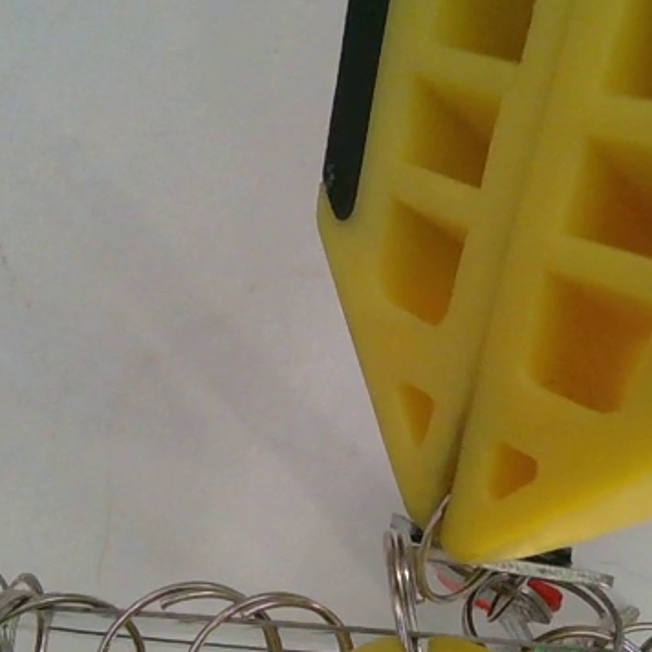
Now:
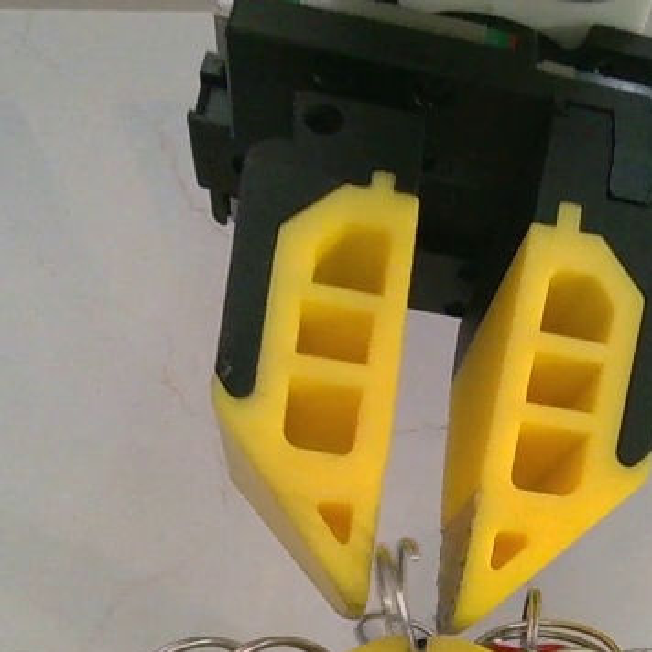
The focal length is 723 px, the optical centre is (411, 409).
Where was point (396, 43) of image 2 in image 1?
moved
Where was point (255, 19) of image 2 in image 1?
moved
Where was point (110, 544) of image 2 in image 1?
[263, 221]
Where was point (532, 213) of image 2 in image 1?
moved
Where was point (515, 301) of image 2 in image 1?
moved
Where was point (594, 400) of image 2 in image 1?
moved
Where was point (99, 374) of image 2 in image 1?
[283, 31]
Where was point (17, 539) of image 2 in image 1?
[166, 184]
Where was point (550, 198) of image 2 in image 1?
moved
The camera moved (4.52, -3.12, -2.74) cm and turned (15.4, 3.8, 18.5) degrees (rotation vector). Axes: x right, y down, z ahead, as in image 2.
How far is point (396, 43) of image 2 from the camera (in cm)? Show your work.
Match in image 1: it moved, so can't triangulate
Depth by eye ≈ 11.1 cm
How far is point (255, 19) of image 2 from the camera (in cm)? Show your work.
Match in image 1: it moved, so can't triangulate
Depth by eye ≈ 10.8 cm
